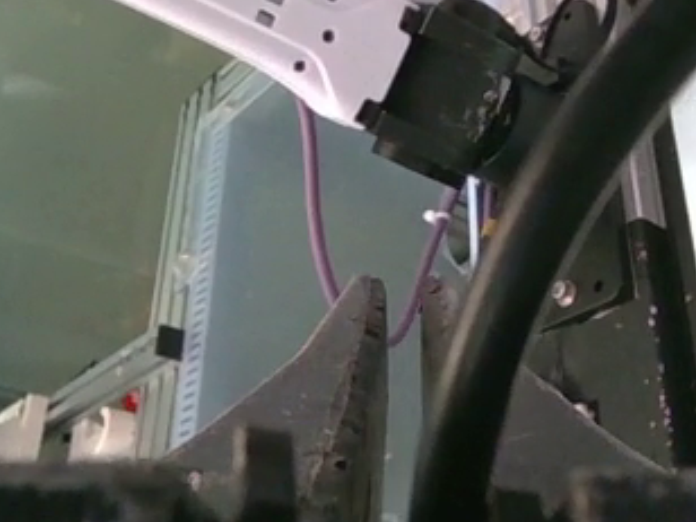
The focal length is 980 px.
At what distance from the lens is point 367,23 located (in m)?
0.444

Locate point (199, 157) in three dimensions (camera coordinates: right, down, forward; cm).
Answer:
(-15.0, -10.8, 100.6)

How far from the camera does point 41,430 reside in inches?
42.40

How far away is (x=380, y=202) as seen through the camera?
2.314ft

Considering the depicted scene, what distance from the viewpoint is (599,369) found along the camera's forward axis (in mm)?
490

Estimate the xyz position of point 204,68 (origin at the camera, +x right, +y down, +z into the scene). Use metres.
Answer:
(-0.166, -0.226, 1.133)

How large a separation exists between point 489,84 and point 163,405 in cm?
53.2

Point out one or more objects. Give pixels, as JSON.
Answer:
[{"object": "black band", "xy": [618, 77]}]

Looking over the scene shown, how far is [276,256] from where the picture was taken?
32.00 inches

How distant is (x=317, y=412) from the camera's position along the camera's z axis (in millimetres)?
97

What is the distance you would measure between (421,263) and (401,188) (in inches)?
2.95

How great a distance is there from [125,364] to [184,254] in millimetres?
117

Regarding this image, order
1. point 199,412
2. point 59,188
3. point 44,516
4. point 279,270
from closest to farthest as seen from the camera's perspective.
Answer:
point 44,516
point 199,412
point 279,270
point 59,188

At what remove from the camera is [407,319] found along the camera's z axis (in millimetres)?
613

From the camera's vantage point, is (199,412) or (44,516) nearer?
(44,516)

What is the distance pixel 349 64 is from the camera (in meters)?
0.444

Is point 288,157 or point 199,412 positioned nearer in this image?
point 199,412

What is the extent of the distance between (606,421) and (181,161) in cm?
98.8
